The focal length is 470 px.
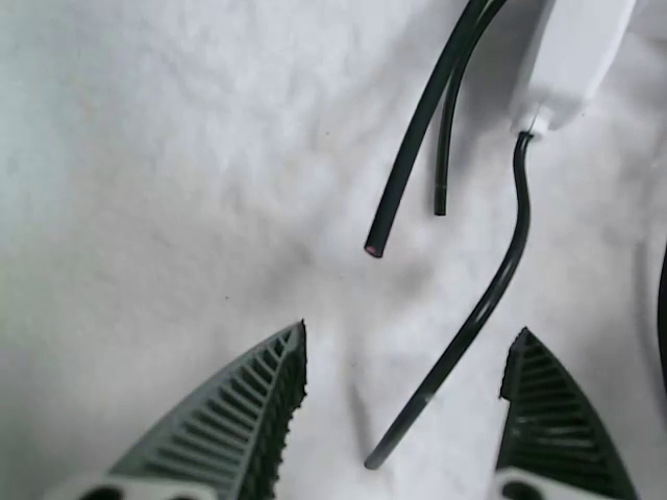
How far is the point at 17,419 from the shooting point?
16.7 cm

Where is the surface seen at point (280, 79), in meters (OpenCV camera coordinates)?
(-0.018, -0.056, 0.155)

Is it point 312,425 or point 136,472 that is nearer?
point 136,472

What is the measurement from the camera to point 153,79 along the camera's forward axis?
0.16m

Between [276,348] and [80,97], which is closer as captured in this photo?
[276,348]

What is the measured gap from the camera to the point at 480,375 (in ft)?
0.50

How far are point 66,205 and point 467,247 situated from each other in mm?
136

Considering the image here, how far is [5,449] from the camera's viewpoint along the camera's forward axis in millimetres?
167

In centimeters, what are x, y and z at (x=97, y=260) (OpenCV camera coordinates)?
(-8.2, 0.4, 16.2)

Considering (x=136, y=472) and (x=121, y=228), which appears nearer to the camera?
(x=136, y=472)

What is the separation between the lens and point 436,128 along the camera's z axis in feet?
0.50

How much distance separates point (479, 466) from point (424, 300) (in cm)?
5.6

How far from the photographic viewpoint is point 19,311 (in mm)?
165

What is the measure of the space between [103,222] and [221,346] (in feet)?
0.19

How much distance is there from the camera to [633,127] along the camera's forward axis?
0.480 feet

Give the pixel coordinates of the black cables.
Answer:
[421, 136]

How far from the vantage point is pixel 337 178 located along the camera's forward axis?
0.15 meters

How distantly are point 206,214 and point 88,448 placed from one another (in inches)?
3.63
